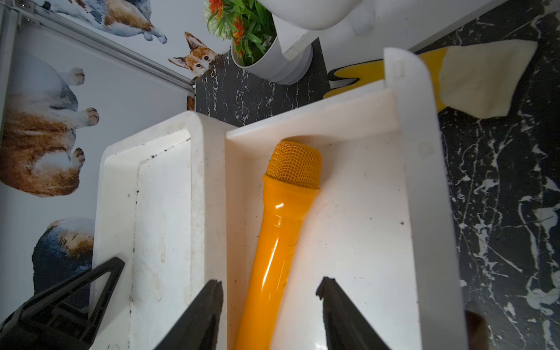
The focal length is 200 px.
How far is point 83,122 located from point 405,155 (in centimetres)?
69.4

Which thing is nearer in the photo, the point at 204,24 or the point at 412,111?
the point at 412,111

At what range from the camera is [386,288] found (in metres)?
0.13

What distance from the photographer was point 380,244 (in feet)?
0.45

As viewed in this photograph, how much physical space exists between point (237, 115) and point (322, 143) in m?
0.40

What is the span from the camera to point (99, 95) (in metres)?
0.53

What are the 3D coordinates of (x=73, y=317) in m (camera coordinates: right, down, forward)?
(-0.199, 0.131, 0.196)

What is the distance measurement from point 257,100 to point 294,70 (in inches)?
5.49

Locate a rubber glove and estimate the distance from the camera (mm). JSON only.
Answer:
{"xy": [485, 79], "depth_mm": 212}

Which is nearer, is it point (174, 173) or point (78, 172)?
point (174, 173)

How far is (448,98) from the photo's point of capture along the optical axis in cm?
22.8

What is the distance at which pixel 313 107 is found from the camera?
121 mm

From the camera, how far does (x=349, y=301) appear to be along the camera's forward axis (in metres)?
0.08

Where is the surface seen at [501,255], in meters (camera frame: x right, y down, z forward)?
(0.247, 0.078, 0.210)

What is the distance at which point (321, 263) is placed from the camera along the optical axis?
159 mm

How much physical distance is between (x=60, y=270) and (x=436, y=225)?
690mm

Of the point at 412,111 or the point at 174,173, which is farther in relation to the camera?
the point at 174,173

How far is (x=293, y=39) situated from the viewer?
22.0 centimetres
